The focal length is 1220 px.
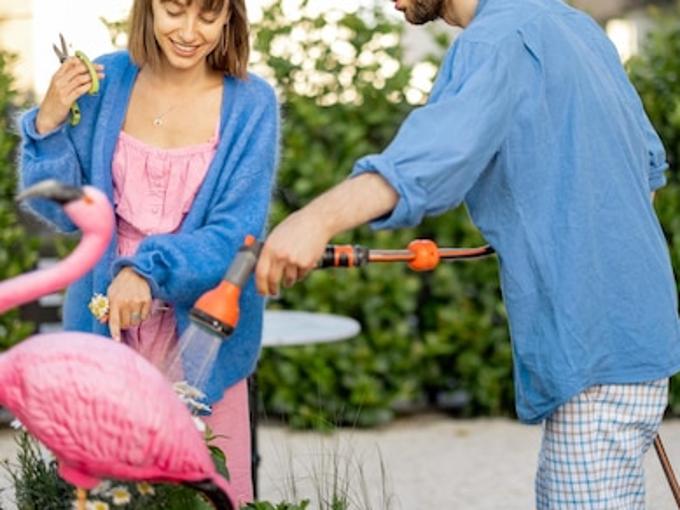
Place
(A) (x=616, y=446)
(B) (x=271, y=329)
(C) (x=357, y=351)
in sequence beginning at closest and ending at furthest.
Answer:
1. (A) (x=616, y=446)
2. (B) (x=271, y=329)
3. (C) (x=357, y=351)

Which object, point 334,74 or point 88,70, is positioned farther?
point 334,74

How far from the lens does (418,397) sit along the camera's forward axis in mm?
5920

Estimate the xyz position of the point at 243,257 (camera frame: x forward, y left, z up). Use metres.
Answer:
(1.83, 0.14, 0.00)

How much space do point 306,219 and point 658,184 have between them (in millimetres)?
1213

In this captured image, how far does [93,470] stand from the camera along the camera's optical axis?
6.21ft

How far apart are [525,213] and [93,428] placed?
0.87 m

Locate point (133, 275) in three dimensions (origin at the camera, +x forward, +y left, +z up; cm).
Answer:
(235, 39, -4)

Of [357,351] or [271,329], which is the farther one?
[357,351]

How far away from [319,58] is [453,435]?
6.22 feet

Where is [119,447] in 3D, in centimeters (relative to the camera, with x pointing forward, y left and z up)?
(183, 32, -28)

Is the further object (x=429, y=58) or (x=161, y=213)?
(x=429, y=58)

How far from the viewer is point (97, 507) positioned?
1983 millimetres

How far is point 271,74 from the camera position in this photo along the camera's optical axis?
581cm

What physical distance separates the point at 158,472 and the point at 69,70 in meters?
0.92

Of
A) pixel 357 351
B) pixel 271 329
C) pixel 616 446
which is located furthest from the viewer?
pixel 357 351

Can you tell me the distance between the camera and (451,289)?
577 centimetres

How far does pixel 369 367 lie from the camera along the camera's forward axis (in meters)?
5.75

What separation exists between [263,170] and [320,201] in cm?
70

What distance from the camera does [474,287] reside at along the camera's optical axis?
5.81 meters

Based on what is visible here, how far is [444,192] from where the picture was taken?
77.4 inches

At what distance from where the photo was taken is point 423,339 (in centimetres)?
590

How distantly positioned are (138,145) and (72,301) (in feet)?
1.17
